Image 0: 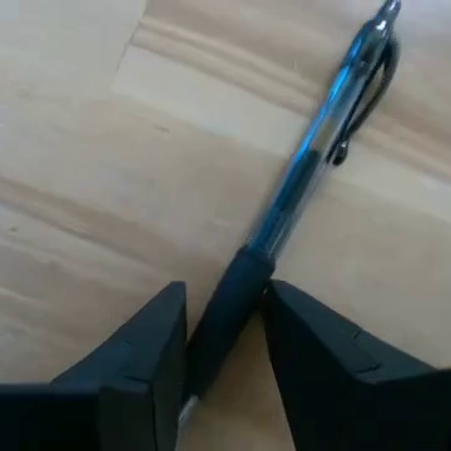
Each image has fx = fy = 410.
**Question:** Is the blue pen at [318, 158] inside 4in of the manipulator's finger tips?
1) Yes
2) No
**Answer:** 1) Yes

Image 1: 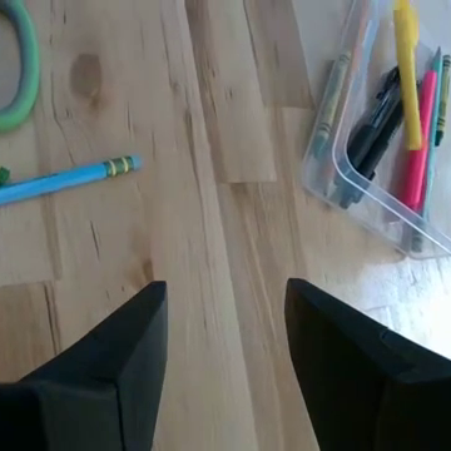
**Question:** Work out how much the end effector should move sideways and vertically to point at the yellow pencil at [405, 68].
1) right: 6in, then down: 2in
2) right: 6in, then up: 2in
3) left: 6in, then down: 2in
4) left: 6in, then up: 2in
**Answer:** 2) right: 6in, then up: 2in

